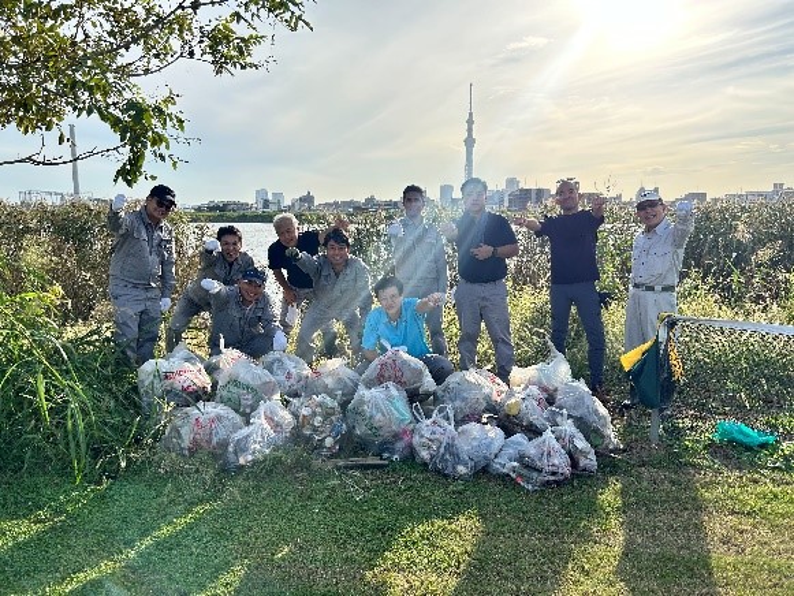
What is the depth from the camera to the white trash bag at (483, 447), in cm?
427.3
